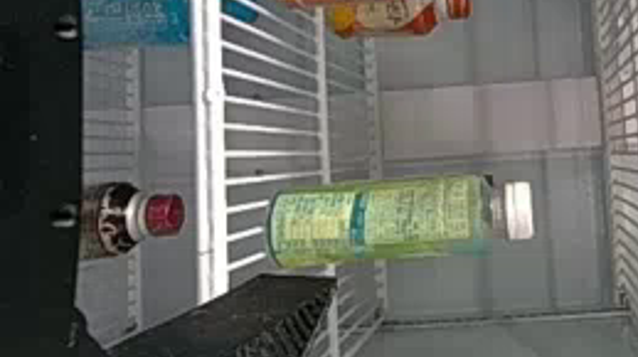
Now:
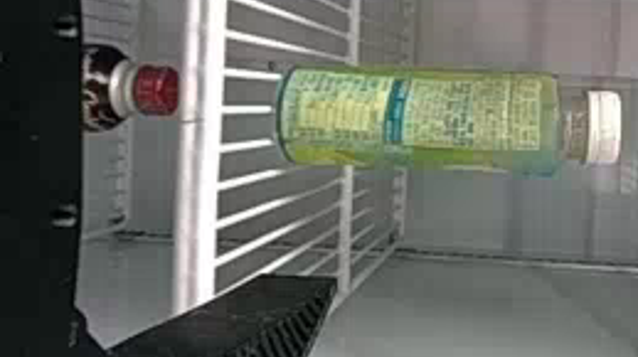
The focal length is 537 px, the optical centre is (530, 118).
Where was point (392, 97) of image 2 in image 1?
[355, 208]
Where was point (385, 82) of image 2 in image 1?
[348, 197]
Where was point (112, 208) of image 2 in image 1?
[126, 316]
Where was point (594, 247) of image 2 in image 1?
[558, 299]
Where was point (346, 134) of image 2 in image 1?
[321, 242]
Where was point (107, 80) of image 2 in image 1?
[124, 212]
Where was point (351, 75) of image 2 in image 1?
[322, 193]
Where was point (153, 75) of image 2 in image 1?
[162, 202]
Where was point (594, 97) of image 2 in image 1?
[509, 188]
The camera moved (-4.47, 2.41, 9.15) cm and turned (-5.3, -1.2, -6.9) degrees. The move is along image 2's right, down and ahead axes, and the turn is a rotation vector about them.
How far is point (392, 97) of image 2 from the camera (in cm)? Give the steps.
Same point in image 1: (355, 208)
Lens distortion: small
With the camera's turn undone = (355, 208) rotated by (5.3, 1.2, 6.9) degrees = (362, 137)
Parallax in y = 137 - 97 = 40 px
Pixels from centre = 137 - 118 = 19 px
Depth = (focal length * move down - pixels from centre * move ahead) / parallax = (537 * 2.41 - 19 * 9.15) / 40 = (1294.17 - 173.85) / 40 = 1120.32 / 40 = 28.0 cm
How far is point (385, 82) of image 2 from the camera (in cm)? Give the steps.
Same point in image 1: (348, 197)
Lens distortion: small
With the camera's turn undone = (348, 197) rotated by (5.3, 1.2, 6.9) degrees = (357, 125)
Parallax in y = 125 - 82 = 43 px
Pixels from centre = 125 - 118 = 7 px
Depth = (focal length * move down - pixels from centre * move ahead) / parallax = (537 * 2.41 - 7 * 9.15) / 43 = (1294.17 - 64.05) / 43 = 1230.12 / 43 = 28.6 cm
